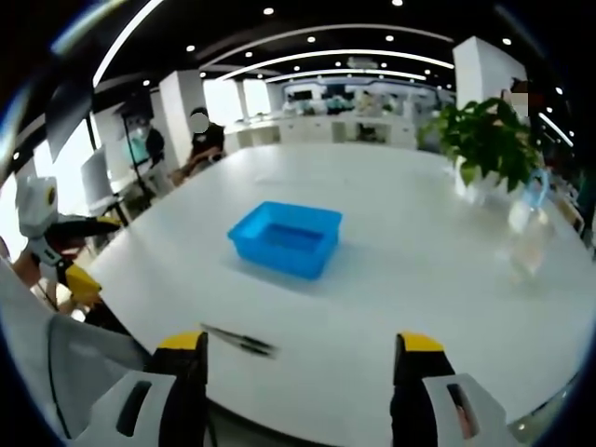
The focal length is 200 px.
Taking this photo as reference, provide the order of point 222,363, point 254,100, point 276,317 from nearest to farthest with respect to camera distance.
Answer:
point 222,363 < point 276,317 < point 254,100

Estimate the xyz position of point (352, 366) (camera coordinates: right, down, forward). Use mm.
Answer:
(60, 147, 187)

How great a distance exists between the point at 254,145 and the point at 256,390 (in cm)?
331.3

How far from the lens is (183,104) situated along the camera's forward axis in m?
2.48

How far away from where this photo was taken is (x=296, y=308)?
0.852 ft

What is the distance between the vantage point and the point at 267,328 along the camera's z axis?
0.24 meters

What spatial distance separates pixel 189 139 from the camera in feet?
9.47

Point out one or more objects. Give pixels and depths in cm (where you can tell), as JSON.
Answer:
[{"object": "clear bottle", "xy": [527, 236]}, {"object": "blue container", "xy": [286, 237], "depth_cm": 38.0}]

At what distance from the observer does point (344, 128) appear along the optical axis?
109.66 inches

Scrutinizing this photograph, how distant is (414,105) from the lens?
2090mm

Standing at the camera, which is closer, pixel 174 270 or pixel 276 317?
pixel 276 317

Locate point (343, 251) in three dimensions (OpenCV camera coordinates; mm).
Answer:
(74, 23, 337)

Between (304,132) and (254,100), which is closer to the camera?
(304,132)

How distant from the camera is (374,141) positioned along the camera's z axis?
12.777 feet

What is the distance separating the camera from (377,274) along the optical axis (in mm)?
289

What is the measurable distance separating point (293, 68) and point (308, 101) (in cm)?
131.3

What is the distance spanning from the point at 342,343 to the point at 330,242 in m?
0.14

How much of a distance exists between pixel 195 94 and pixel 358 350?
428.9 centimetres
